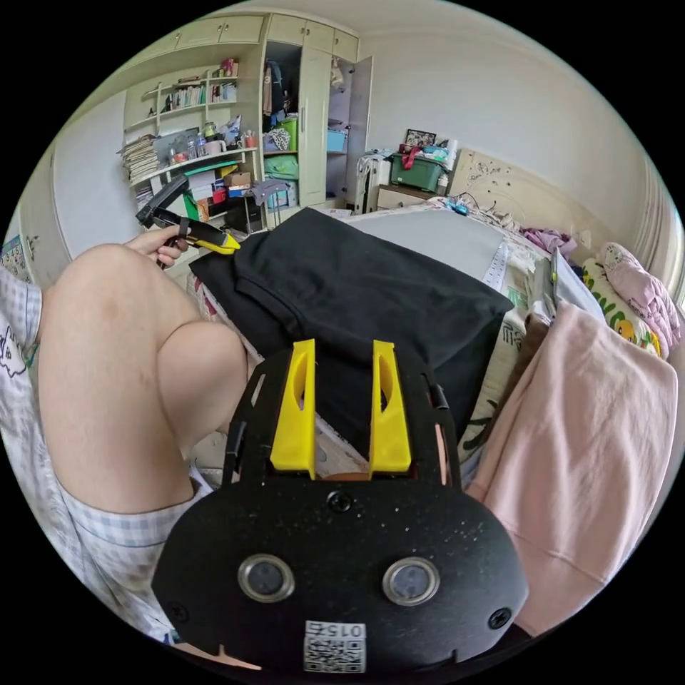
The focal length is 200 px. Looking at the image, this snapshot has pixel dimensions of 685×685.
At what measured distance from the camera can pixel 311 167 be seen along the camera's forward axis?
1.68 m

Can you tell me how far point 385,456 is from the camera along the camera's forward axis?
2.39 inches

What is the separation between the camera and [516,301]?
0.36 m

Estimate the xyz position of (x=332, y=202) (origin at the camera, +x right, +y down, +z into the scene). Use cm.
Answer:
(-14.2, -192.2, 225.0)

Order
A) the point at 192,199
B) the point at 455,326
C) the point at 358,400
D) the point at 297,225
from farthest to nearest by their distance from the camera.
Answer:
the point at 192,199 > the point at 297,225 > the point at 455,326 > the point at 358,400

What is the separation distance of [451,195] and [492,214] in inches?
20.90

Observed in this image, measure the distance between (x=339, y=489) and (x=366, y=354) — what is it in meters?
0.17

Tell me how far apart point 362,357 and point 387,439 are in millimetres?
146

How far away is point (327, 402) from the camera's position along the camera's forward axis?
19.1cm

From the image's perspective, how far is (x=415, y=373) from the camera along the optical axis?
9.1 cm

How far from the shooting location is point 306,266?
0.31 meters

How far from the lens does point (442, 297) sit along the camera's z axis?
28.5cm

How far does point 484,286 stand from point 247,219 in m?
1.97

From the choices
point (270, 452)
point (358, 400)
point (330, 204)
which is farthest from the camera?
point (330, 204)

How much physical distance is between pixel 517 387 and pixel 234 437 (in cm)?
26.9

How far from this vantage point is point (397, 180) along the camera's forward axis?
1524 mm

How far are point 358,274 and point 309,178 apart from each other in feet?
7.70

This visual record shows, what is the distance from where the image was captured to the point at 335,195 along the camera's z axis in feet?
7.72

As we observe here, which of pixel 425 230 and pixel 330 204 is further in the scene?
pixel 330 204

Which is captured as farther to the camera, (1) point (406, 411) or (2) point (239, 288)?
(2) point (239, 288)

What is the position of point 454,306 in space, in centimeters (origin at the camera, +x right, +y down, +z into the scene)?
(16.8, -6.3, 27.3)

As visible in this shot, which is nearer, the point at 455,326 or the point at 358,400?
the point at 358,400

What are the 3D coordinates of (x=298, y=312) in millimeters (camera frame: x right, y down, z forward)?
(-55, -45, 243)
